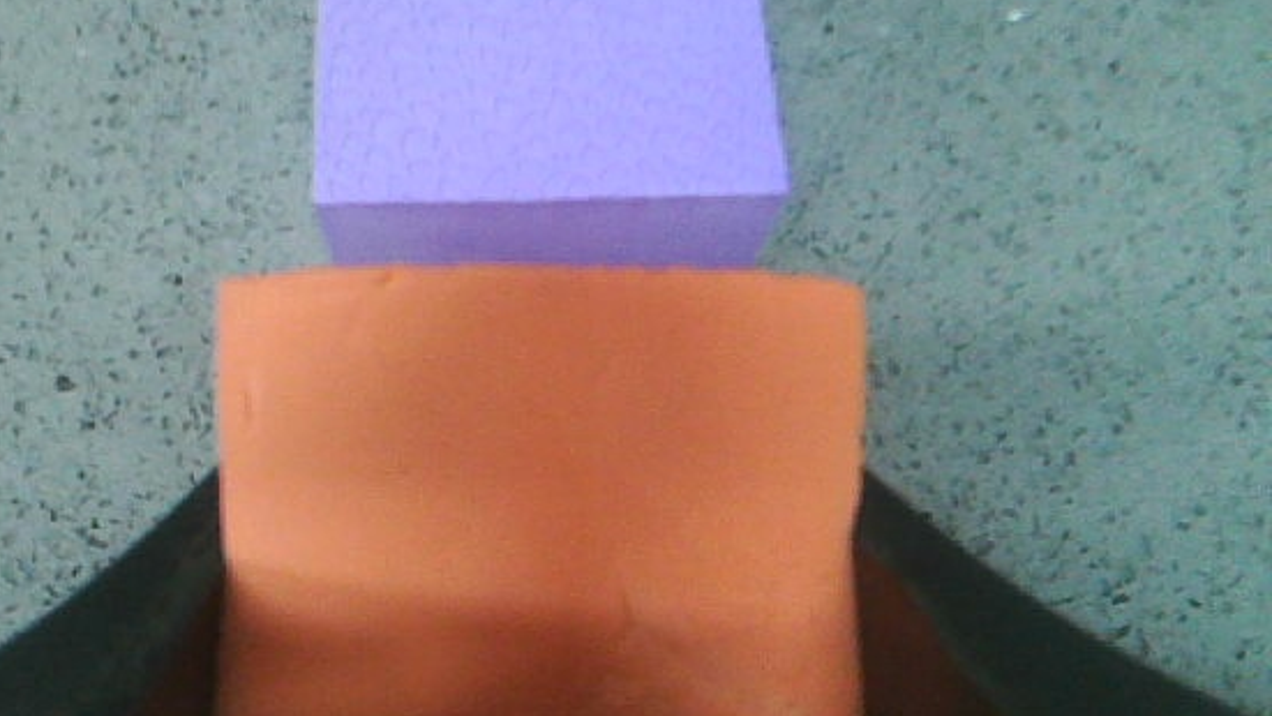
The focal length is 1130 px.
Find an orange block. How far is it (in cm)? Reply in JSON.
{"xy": [541, 504], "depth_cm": 9.5}
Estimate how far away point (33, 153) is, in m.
0.208
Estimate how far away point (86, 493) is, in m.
0.183
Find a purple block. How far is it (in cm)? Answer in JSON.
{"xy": [545, 86], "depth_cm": 14.7}
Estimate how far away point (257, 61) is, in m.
0.218
